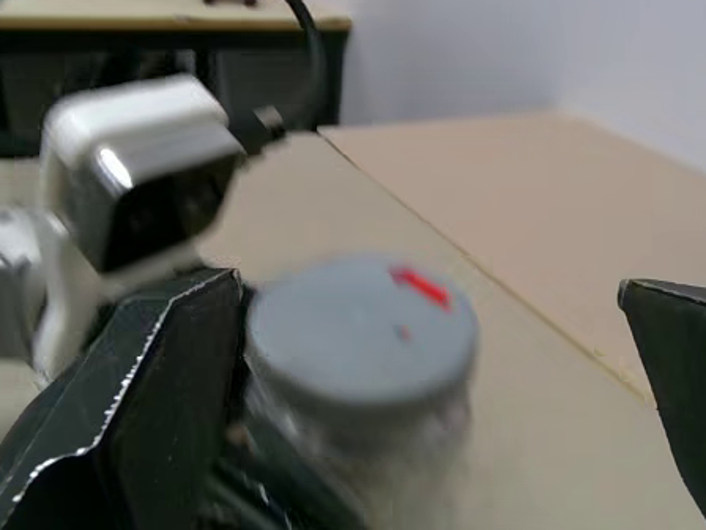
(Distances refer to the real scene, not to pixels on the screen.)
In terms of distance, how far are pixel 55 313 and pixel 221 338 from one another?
11.8 centimetres

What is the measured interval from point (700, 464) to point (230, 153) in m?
0.138

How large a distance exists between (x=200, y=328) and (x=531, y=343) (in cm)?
34.0

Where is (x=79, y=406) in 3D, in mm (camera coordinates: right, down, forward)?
(-27, 14, 64)

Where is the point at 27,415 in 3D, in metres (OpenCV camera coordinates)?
(-0.032, 0.015, 0.064)

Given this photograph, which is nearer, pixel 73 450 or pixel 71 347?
pixel 73 450

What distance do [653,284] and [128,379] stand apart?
0.247ft

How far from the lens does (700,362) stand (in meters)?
0.080

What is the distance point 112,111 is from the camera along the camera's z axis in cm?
15.6

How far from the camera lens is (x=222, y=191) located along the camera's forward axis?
18.6 cm

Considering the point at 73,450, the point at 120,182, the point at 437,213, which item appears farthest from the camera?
the point at 437,213

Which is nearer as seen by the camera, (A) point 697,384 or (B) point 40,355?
(A) point 697,384

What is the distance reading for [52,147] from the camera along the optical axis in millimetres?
155

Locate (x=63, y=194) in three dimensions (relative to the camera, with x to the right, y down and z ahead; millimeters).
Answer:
(-73, -18, 160)

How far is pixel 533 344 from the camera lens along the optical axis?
1.286 ft

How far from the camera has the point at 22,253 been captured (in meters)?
0.220

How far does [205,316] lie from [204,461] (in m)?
0.019

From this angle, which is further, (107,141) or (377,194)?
(377,194)

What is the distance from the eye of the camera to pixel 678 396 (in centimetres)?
8.6

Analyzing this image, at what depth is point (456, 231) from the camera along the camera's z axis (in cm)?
51.6

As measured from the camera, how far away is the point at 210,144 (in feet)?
0.559

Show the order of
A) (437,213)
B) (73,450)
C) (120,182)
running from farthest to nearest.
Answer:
1. (437,213)
2. (120,182)
3. (73,450)

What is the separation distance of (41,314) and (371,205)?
369 millimetres
